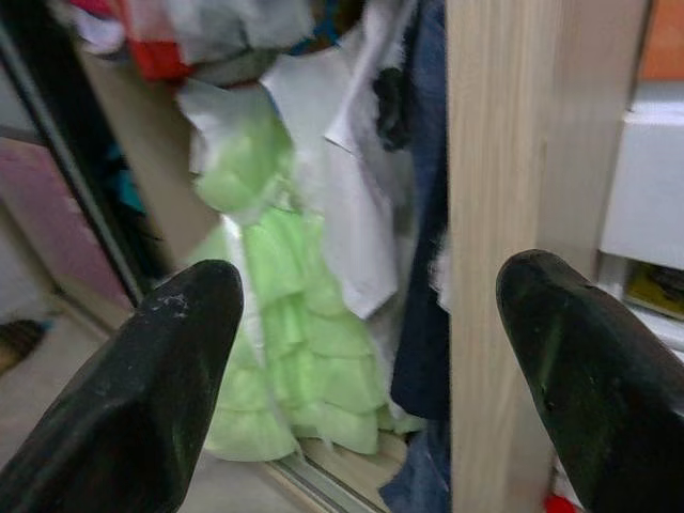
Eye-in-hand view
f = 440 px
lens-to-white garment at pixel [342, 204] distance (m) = 0.477
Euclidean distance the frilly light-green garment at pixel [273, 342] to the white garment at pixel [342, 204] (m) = 0.282
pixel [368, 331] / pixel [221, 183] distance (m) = 0.284
